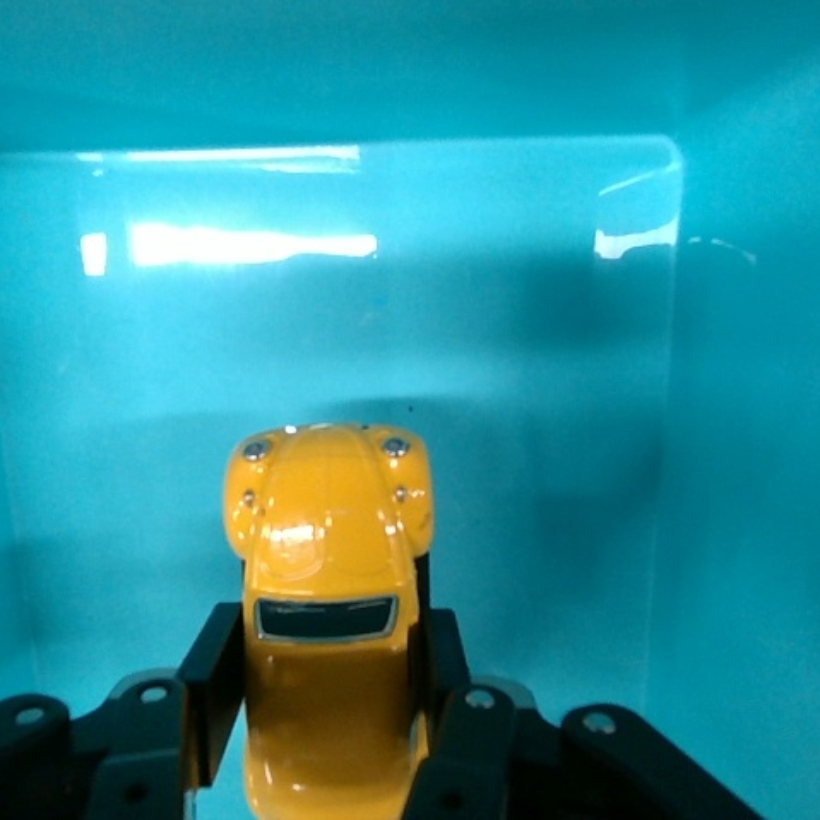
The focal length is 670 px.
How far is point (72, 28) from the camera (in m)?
0.121
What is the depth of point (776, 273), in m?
0.162
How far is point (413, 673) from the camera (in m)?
0.138
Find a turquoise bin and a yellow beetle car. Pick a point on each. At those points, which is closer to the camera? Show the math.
Turquoise bin: at (593, 242), depth ≈ 20.5 cm
Yellow beetle car: at (329, 502), depth ≈ 13.9 cm
Comparison: 13.9 < 20.5
Closer: yellow beetle car
